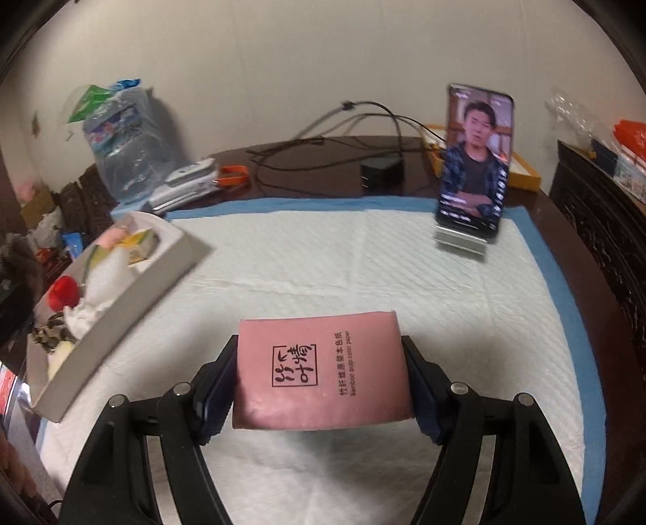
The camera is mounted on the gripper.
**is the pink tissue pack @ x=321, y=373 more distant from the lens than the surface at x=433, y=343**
no

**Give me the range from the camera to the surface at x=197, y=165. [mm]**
395 mm

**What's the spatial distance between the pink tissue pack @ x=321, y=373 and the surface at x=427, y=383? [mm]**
40 mm

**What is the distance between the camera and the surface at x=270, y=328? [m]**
0.103 m

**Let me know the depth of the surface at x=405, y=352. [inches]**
3.9 in

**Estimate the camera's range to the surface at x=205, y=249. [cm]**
29.1 cm

